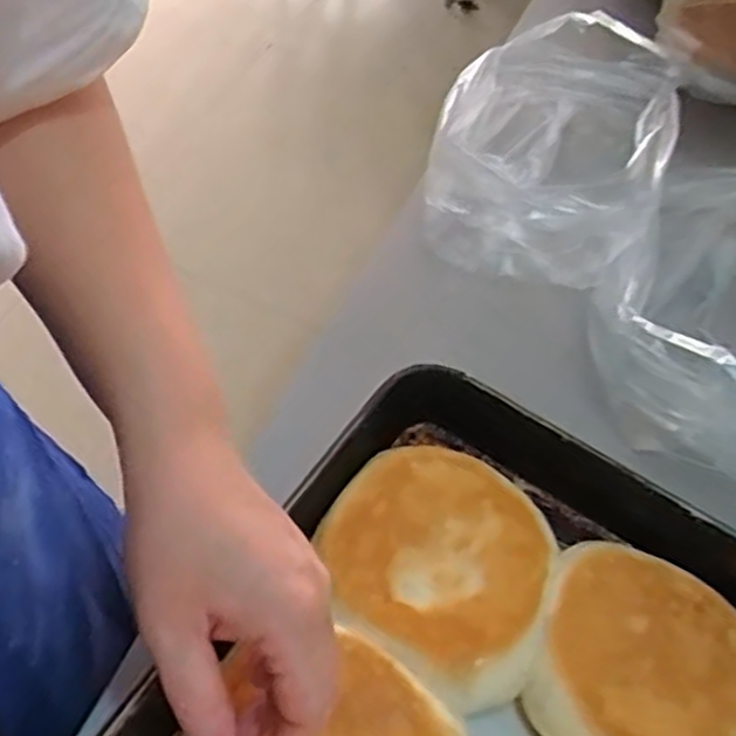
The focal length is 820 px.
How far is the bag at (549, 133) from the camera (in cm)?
69.0
